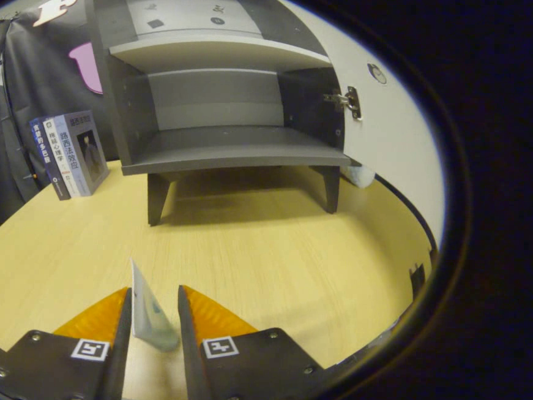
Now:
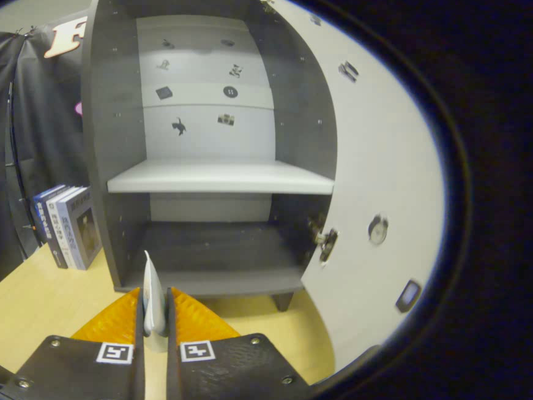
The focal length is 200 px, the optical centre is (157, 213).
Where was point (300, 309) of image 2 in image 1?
[349, 213]
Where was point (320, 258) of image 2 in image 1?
[354, 117]
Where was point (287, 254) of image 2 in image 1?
[317, 141]
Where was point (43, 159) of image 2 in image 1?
[39, 106]
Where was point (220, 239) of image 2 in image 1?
[239, 131]
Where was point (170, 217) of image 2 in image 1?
[179, 124]
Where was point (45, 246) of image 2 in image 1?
[46, 188]
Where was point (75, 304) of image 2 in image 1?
[78, 228]
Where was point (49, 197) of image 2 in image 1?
[46, 119]
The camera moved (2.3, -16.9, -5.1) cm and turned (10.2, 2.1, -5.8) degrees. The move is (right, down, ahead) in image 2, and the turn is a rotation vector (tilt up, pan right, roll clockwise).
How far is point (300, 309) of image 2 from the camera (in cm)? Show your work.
In image 1: (349, 213)
Lens distortion: too large to triangulate
Depth by eye: about 30.6 cm
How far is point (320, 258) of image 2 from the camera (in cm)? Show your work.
In image 1: (354, 117)
Lens distortion: too large to triangulate
Depth by eye: about 21.4 cm
